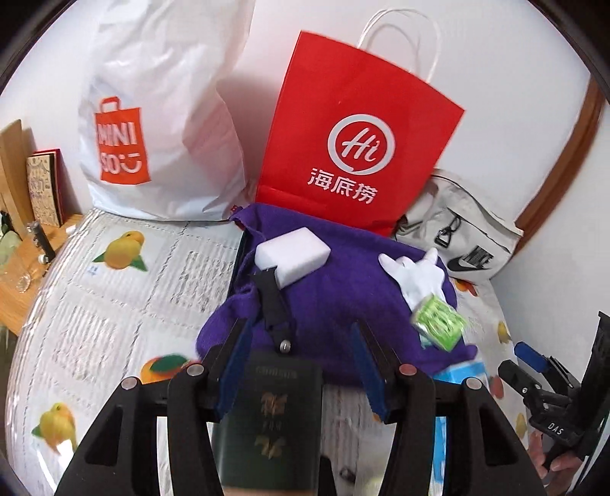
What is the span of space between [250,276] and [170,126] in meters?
0.173

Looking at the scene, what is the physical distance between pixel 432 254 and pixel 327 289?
206 millimetres

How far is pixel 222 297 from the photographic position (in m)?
0.252

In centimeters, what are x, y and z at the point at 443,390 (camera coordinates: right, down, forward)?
(5.3, 4.7, 6.7)

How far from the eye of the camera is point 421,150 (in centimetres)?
25.3

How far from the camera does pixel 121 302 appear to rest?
0.201m

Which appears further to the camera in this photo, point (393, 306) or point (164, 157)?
point (393, 306)

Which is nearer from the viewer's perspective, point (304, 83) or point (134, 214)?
point (304, 83)

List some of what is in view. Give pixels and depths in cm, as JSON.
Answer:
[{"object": "white bag", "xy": [160, 115], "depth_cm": 15.1}, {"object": "black strap", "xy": [273, 301], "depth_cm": 24.0}, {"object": "dark box", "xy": [267, 420], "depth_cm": 13.6}]

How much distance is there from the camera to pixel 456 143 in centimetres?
34.9

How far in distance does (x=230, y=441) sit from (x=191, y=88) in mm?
280

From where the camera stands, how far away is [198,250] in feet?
0.913

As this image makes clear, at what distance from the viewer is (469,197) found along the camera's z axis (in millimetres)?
316

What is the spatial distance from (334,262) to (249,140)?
9.40 inches

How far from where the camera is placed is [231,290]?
0.224 m

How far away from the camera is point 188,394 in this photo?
6.1cm

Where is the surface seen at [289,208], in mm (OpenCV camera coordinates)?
(-18, -83, 340)

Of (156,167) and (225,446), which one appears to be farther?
(156,167)
